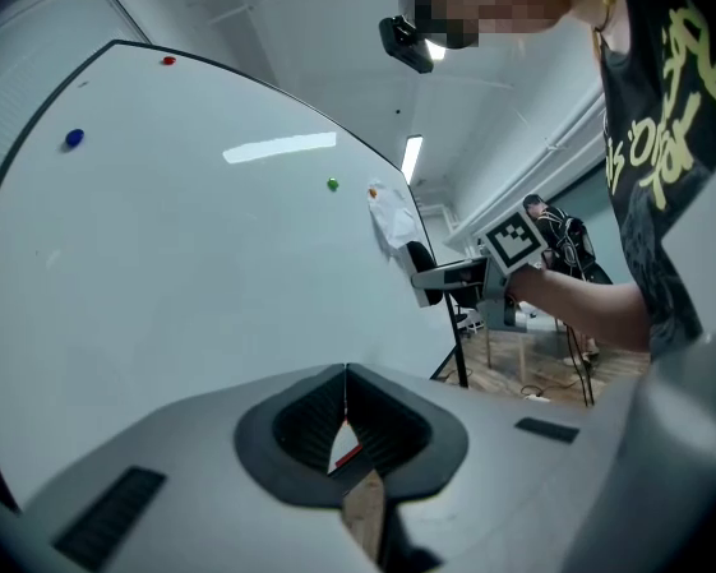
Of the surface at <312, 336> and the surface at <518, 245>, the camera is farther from the surface at <312, 336>.
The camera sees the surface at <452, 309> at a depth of 80.4 cm.
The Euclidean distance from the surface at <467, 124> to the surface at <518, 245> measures 323.2 cm.
